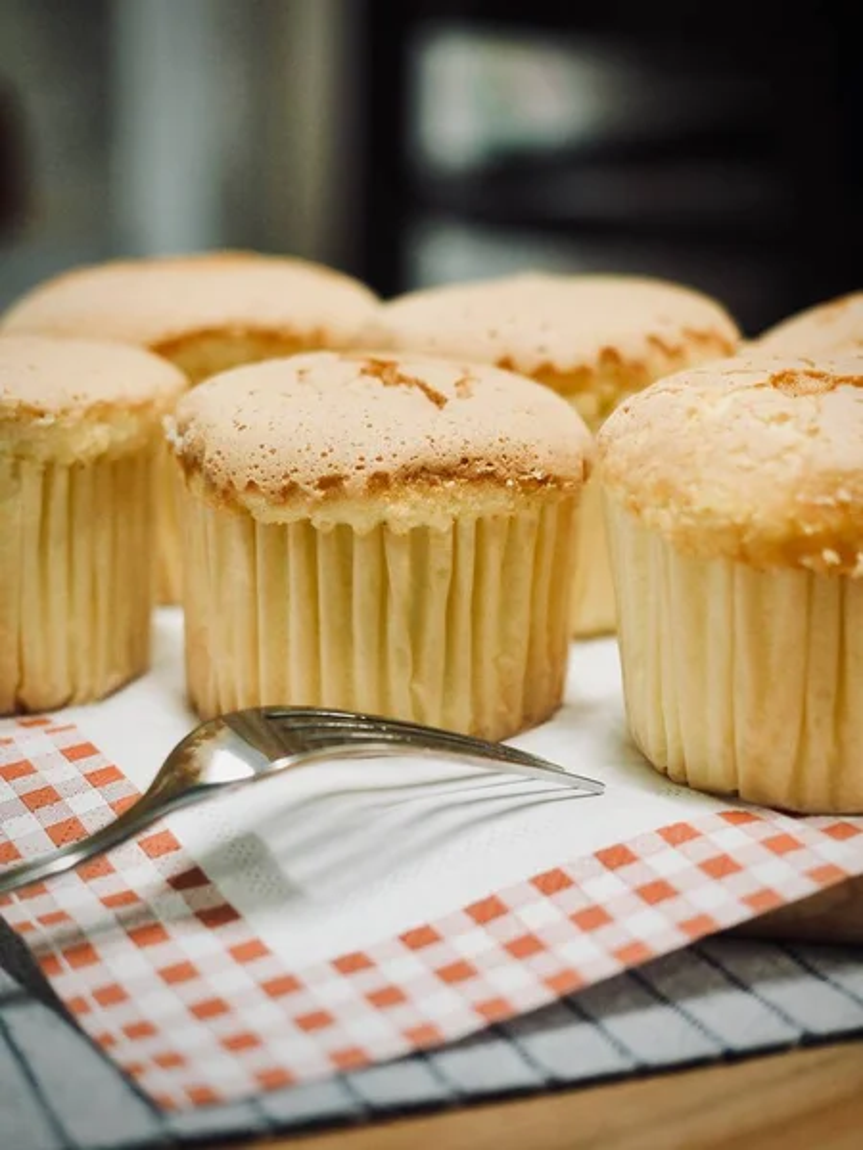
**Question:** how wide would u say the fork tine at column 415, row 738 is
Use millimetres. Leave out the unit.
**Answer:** 3

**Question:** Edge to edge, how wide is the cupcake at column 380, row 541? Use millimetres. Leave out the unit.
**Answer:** 61

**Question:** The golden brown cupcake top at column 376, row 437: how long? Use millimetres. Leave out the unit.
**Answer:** 64

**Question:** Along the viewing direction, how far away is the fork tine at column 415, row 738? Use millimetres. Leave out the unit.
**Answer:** 301

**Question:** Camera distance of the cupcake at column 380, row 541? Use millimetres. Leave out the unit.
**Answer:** 322

